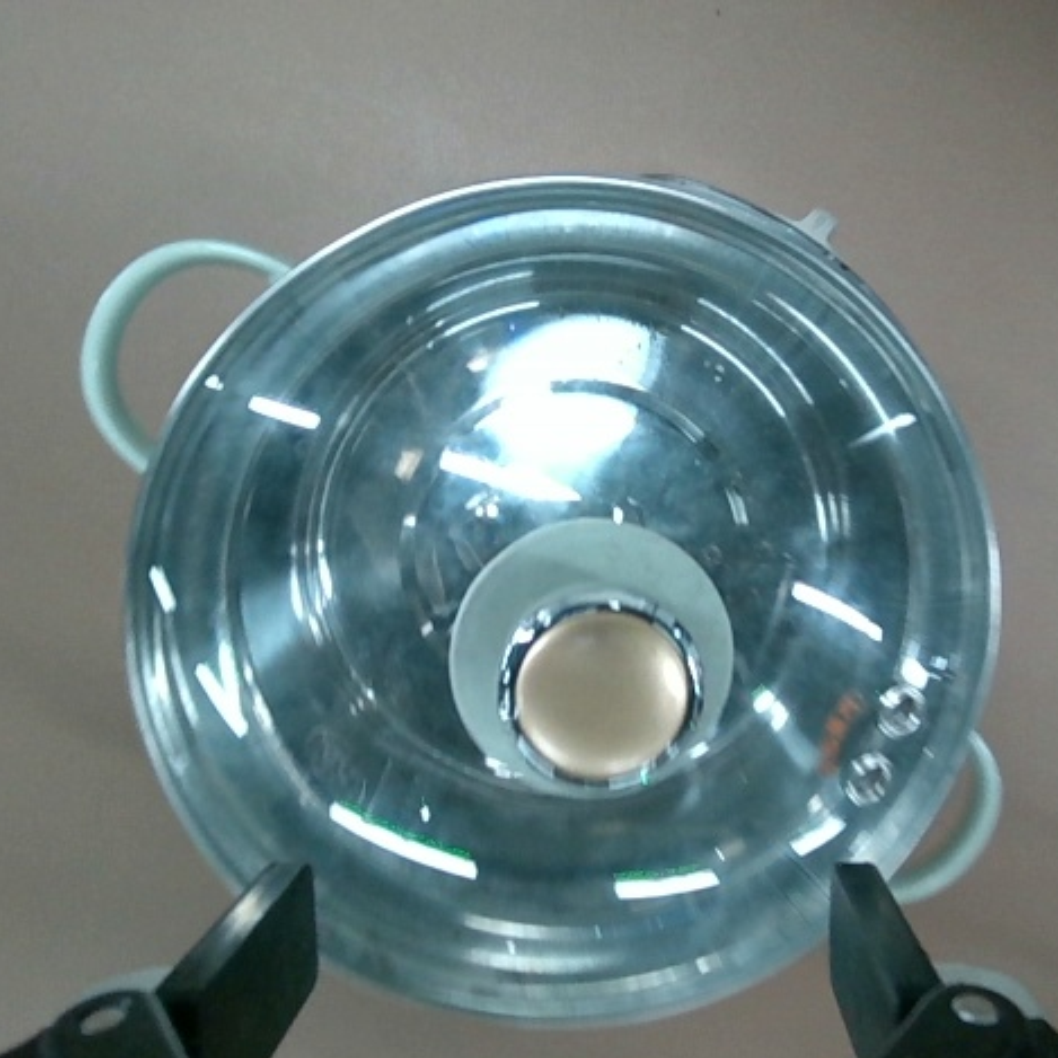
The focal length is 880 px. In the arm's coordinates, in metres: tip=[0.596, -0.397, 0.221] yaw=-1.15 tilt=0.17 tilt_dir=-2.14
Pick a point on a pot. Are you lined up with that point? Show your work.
Pot: at (562, 610)
Where the gripper would land: (569, 796)
Error right in the image ≈ 0.000 m
Error up in the image ≈ 0.042 m
Image right, in the arm's axes = (cos(yaw), sin(yaw)) = (cos(-1.15), sin(-1.15)) = (0.408, -0.913)
Image up, in the arm's axes = (-sin(yaw), cos(yaw)) = (0.913, 0.408)
Move = error right × image right + error up × image up = 0.000 × (0.408, -0.913) + 0.042 × (0.913, 0.408) = (0.038, 0.017) m
New position = tip + move = (0.596, -0.397) + (0.038, 0.017) = (0.634, -0.380) m
Distance to move = √(0.038² + 0.017²) = 0.042 m
Lined up (within 0.02 m)? 0.042 ≥ 0.02, so no
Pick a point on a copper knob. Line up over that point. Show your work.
Copper knob: at (598, 693)
Where the gripper would land: (569, 796)
Error right in the image ≈ 0.007 m
Error up in the image ≈ 0.024 m
Image right, in the arm's axes = (cos(yaw), sin(yaw)) = (cos(-1.15), sin(-1.15)) = (0.408, -0.913)
Image up, in the arm's axes = (-sin(yaw), cos(yaw)) = (0.913, 0.408)
Move = error right × image right + error up × image up = 0.007 × (0.408, -0.913) + 0.024 × (0.913, 0.408) = (0.025, 0.003) m
New position = tip + move = (0.596, -0.397) + (0.025, 0.003) = (0.621, -0.394) m
Distance to move = √(0.025² + 0.003²) = 0.025 m
Lined up to begin with (within 0.02 m)? 0.025 ≥ 0.02, so no
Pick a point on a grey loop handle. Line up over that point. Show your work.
Grey loop handle: at (107, 330)
Where the gripper would land: (569, 796)
Error right in the image ≈ -0.120 m
Error up in the image ≈ 0.105 m
Image right, in the arm's axes = (cos(yaw), sin(yaw)) = (cos(-1.15), sin(-1.15)) = (0.408, -0.913)
Image up, in the arm's axes = (-sin(yaw), cos(yaw)) = (0.913, 0.408)
Move = error right × image right + error up × image up = -0.120 × (0.408, -0.913) + 0.105 × (0.913, 0.408) = (0.047, 0.152) m
New position = tip + move = (0.596, -0.397) + (0.047, 0.152) = (0.643, -0.245) m
Distance to move = √(0.047² + 0.152²) = 0.159 m
Lined up to begin with (within 0.02 m)? 0.159 ≥ 0.02, so no
